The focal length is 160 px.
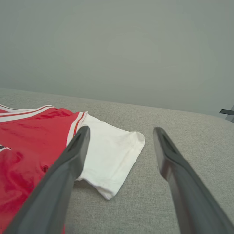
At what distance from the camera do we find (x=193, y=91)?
0.574 m

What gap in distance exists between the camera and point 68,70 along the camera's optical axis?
1.864 ft

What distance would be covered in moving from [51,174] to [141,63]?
1.707 feet

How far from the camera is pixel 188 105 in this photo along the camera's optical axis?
0.607 metres

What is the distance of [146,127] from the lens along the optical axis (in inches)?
12.41

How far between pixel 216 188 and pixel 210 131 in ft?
0.515

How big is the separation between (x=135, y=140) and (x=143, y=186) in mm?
82

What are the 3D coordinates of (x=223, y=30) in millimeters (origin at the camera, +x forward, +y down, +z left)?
(459, -254, -315)

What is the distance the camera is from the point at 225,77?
536 mm

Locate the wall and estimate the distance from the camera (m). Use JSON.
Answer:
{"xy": [70, 42], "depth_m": 0.517}

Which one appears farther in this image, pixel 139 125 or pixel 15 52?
pixel 15 52

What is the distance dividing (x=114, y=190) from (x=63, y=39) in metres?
0.501

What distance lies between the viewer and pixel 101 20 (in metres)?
0.474

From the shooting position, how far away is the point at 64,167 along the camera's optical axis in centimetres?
7.3

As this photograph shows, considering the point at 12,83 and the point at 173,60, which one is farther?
the point at 12,83

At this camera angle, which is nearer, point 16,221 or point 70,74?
point 16,221

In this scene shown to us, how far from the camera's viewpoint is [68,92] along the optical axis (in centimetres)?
61.6

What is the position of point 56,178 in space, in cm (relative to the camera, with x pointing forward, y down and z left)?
(6.7, 2.6, 2.6)
